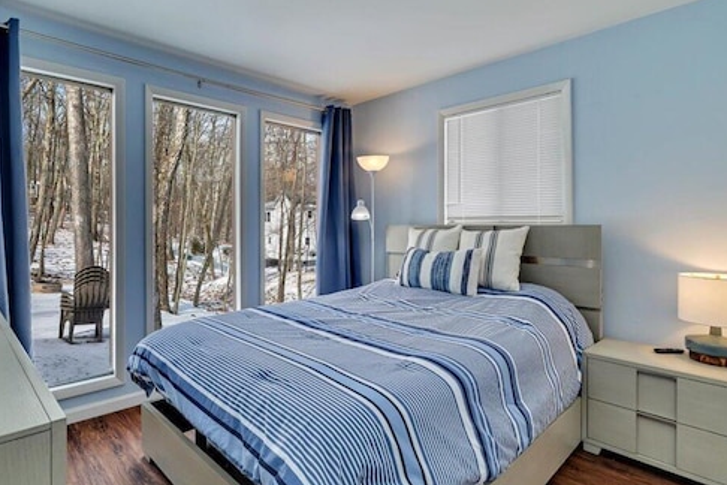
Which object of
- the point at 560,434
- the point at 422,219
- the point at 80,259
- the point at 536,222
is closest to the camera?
the point at 560,434

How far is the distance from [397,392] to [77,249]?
2.50 m

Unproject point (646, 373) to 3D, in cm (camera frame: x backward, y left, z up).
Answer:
(-230, -148, -69)

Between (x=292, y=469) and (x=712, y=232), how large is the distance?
2.65m

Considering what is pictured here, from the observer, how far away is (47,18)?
2323mm

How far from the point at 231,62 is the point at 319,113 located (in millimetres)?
1128

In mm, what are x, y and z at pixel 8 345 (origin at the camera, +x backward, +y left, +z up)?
(-1181, 1110, -319)

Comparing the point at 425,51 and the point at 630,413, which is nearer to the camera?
the point at 630,413

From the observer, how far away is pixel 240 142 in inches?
133

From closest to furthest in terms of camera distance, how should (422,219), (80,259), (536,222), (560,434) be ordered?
(560,434) → (80,259) → (536,222) → (422,219)

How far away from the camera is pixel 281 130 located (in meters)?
3.81

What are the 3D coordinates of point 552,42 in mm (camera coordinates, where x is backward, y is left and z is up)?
(-2958, -1326, 1422)

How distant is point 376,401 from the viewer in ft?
4.22

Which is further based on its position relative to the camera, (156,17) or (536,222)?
(536,222)

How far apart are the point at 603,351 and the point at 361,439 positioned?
1912 millimetres

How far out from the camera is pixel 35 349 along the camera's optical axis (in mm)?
2475

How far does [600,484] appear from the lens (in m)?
2.18

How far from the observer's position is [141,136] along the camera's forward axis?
2.79 meters

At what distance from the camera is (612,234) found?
281cm

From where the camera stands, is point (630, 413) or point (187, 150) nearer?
point (630, 413)

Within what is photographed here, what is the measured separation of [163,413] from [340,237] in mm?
2386

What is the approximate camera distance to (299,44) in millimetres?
2837

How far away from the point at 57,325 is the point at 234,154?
1822 millimetres
